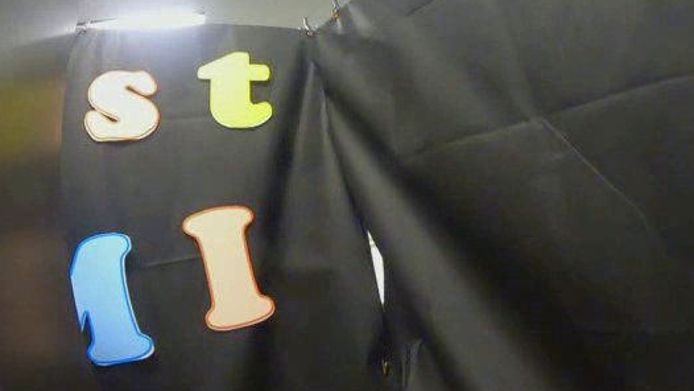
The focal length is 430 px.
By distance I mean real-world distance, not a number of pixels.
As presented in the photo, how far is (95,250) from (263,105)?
62.3cm

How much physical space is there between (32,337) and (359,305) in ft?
2.528

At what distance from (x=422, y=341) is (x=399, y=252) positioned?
24.0 centimetres

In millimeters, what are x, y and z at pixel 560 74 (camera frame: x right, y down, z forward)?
(312, -218, 558)

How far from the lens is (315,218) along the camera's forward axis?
1.059 meters

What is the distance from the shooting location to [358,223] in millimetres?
1058

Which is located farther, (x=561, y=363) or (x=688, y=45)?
(x=561, y=363)

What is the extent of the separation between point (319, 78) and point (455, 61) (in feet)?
1.870

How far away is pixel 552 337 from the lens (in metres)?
0.580

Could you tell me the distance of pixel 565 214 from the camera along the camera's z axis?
55.4cm

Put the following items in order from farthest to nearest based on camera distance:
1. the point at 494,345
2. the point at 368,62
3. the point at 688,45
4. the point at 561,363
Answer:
the point at 368,62
the point at 494,345
the point at 561,363
the point at 688,45

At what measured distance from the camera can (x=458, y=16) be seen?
75.5 cm

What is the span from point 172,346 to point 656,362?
91.9 cm

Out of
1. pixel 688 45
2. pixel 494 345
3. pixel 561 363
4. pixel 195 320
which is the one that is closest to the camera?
pixel 688 45

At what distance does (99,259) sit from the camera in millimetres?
788

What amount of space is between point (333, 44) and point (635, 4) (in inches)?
34.73

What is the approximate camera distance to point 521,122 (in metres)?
0.624

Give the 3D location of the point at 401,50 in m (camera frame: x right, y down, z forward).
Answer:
(0.116, -0.372, 0.898)

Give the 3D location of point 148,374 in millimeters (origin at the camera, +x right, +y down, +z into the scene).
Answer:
(-445, 422, 774)

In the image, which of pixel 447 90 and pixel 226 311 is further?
pixel 226 311

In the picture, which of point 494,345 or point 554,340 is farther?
point 494,345

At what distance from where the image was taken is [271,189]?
106.5cm

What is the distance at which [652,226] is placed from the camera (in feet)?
1.438
